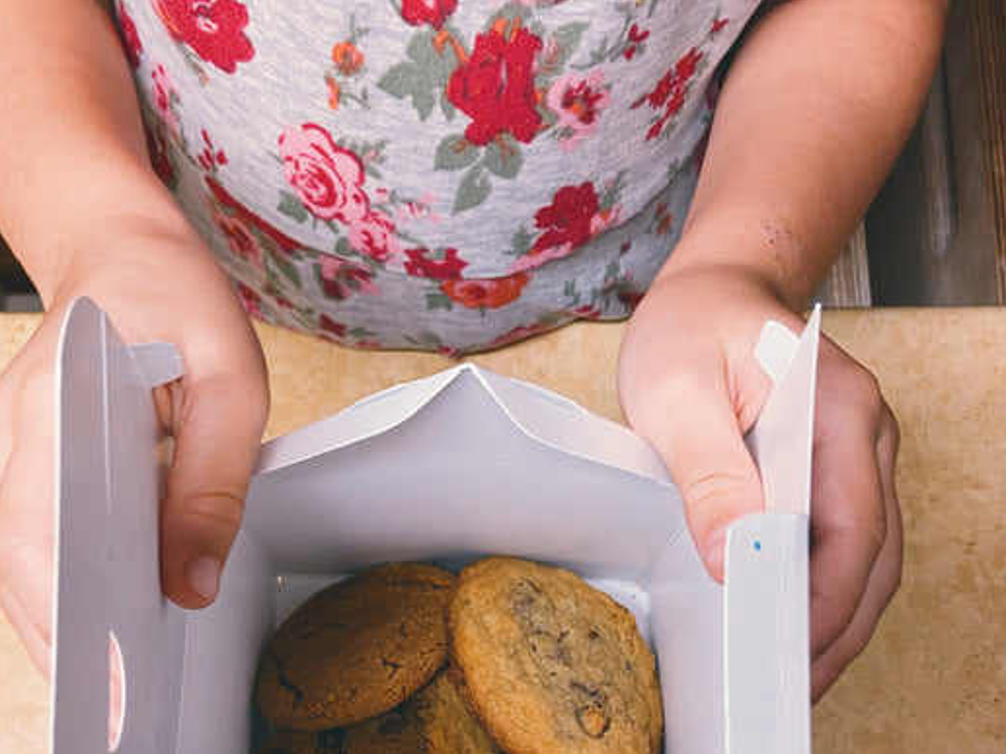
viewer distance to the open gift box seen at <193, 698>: 311 mm.
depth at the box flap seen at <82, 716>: 227 mm.
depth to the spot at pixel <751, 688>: 238 mm.
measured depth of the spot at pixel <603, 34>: 360 mm.
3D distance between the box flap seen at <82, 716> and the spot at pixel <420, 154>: 216 mm.
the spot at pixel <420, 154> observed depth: 380 mm.
